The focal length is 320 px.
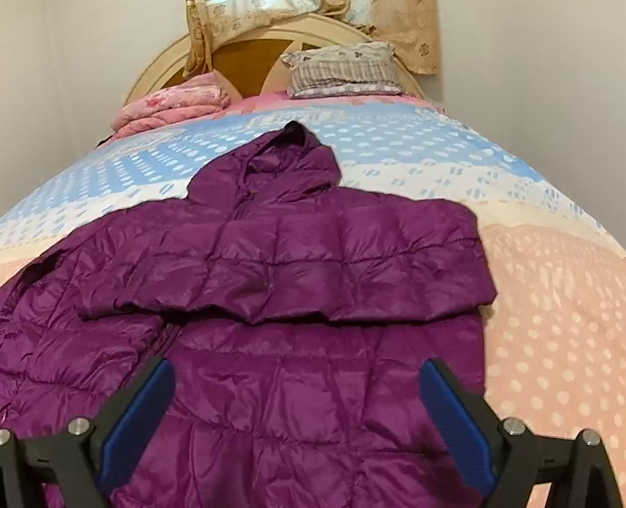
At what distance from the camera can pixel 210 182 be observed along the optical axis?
423 mm

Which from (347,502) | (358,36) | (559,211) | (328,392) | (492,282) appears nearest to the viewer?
(347,502)

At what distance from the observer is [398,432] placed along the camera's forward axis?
5.17 inches

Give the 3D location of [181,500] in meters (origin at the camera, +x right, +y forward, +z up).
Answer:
(-0.060, 0.105, -0.116)

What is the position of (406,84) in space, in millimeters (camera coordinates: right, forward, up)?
(497, 1431, 892)

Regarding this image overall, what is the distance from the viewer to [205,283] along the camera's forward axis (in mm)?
243

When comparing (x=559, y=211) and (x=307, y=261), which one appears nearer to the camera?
(x=307, y=261)

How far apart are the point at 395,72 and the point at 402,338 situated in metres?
1.583

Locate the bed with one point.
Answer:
[587, 333]

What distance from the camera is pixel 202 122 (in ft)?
3.537

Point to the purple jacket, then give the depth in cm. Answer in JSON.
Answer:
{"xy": [283, 411], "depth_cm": 14.8}

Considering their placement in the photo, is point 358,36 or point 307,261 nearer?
point 307,261

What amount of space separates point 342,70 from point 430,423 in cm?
152.9

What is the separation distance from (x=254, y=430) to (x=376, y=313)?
104mm

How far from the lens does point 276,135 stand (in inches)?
19.70

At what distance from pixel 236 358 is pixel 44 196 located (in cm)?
94.3

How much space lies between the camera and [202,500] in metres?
0.107

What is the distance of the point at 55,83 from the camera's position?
1416 millimetres

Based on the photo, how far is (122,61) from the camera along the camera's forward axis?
143.9 cm
